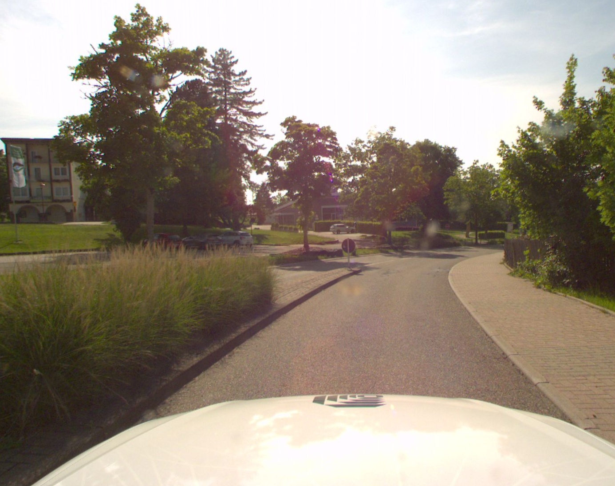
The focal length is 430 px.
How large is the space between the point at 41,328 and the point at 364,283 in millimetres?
10702

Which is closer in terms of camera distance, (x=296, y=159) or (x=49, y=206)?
(x=296, y=159)

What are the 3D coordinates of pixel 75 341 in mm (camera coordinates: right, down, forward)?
(-1769, 746, 3508)

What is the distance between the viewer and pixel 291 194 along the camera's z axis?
99.2ft

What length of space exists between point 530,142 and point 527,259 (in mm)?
4157

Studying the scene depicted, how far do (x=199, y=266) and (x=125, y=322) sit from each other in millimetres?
2205

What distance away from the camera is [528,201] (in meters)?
10.8

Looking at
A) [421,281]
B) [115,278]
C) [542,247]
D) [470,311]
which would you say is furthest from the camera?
[421,281]

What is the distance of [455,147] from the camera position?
71.1 m

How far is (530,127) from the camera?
1047 cm

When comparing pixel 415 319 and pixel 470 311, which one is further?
pixel 470 311

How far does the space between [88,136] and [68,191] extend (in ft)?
204

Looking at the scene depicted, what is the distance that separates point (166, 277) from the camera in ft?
16.2

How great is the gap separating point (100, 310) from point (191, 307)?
1.56 meters

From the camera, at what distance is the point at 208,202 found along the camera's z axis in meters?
42.2

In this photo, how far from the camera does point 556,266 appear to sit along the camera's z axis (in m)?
10.0

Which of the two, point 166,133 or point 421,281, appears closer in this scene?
point 421,281

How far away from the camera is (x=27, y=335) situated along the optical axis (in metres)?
3.50

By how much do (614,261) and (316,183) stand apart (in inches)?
851

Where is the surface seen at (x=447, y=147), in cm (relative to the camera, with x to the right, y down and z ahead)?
(2413, -1624, 7155)

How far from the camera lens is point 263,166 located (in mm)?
29162

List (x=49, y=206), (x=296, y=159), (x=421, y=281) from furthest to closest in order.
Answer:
(x=49, y=206) → (x=296, y=159) → (x=421, y=281)

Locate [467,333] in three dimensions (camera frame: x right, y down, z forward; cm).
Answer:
(244, 135, 637)
